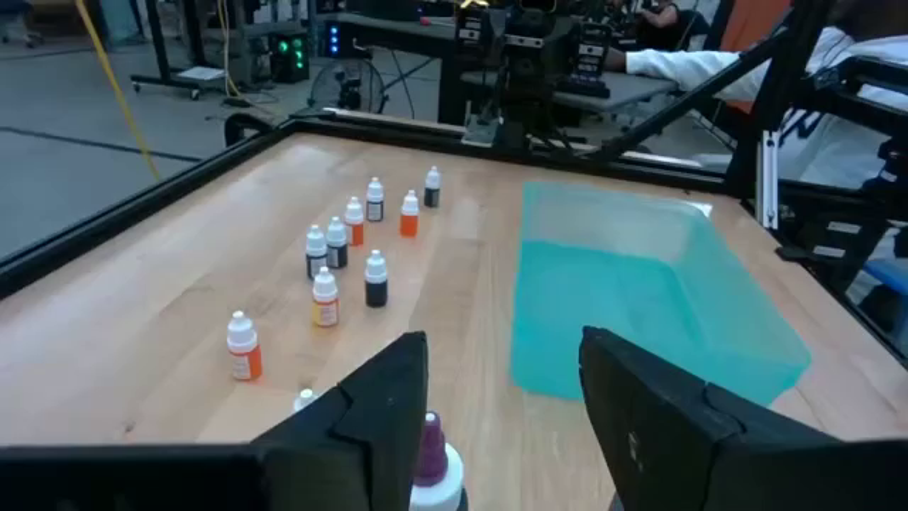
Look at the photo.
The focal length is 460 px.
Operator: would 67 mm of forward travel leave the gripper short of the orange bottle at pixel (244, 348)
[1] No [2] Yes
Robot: 2
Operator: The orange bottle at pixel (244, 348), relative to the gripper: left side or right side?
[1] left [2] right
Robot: 1
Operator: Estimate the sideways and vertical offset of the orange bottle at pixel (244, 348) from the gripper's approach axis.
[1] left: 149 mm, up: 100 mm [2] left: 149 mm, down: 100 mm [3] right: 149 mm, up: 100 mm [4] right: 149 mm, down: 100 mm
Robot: 2
